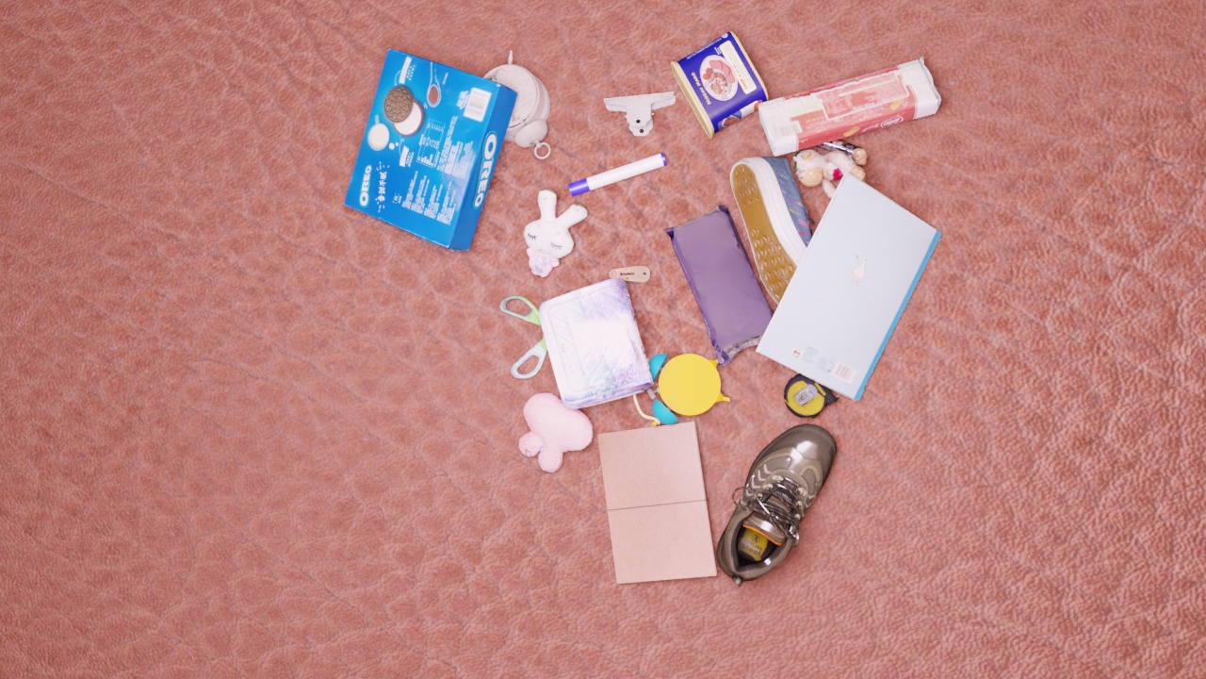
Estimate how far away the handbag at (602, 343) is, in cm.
118.7
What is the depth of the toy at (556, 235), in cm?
123.5
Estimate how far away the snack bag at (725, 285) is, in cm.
117.7
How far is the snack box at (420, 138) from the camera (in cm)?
122.9
